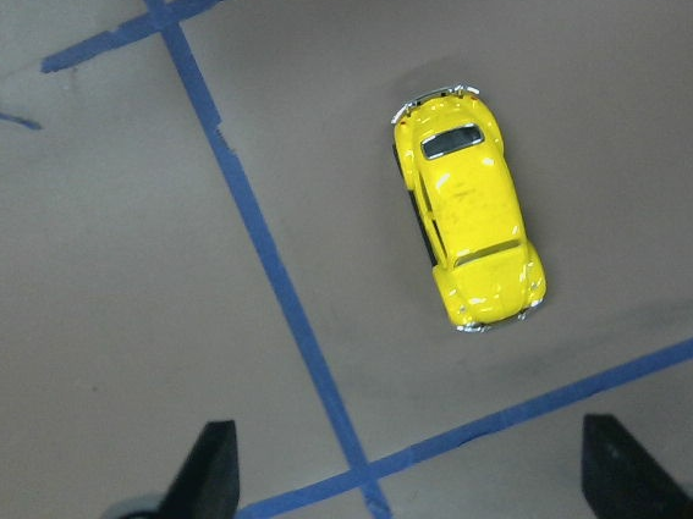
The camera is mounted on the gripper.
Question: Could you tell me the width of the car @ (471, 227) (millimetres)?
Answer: 44

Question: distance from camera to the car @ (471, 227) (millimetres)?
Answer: 243

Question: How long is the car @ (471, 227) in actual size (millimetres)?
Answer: 110

